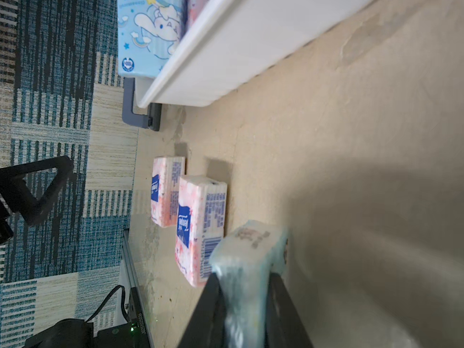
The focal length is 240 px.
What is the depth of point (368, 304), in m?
0.10
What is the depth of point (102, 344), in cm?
38.5
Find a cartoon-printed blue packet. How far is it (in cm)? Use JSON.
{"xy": [150, 0], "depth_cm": 20.0}
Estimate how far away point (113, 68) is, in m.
0.61
